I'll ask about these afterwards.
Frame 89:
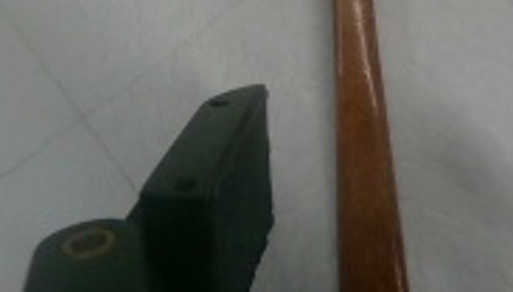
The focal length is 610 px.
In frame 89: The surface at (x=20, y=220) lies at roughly 5.7 inches from the camera.
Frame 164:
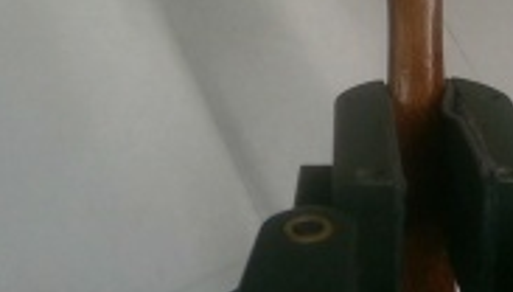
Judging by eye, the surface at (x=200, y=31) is 9.0 inches from the camera.
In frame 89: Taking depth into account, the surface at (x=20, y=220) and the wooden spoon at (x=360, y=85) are 3.2 inches apart.
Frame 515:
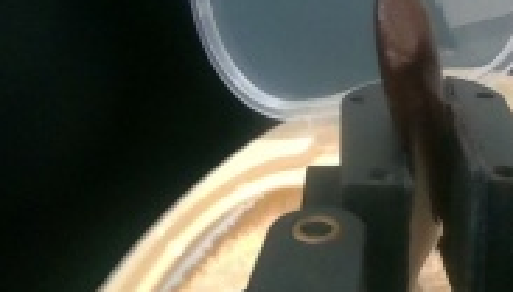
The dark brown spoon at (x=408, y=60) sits 3.4 inches from the camera.
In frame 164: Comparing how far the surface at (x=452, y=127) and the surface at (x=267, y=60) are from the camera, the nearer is the surface at (x=452, y=127).
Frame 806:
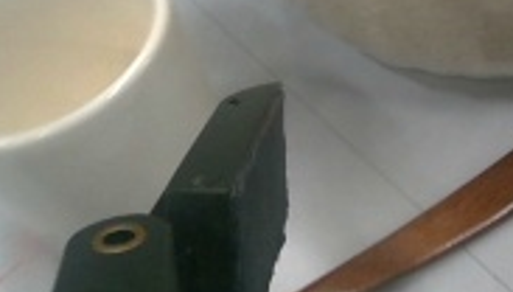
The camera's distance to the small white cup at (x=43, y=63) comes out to 7.2 inches.
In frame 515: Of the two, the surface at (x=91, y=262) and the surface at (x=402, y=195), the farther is the surface at (x=91, y=262).
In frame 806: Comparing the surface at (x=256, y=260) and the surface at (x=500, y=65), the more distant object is the surface at (x=500, y=65).
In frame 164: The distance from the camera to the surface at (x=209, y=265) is 8.2 inches.
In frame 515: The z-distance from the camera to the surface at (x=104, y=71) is 51.9 inches.
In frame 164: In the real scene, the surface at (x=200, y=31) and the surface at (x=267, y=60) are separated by 1.1 inches, point to point.
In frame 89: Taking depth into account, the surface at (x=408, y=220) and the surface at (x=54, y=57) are 3.4 inches apart.
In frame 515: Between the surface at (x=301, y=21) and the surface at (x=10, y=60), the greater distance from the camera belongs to the surface at (x=10, y=60).
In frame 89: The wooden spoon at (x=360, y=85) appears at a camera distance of 5.0 inches.
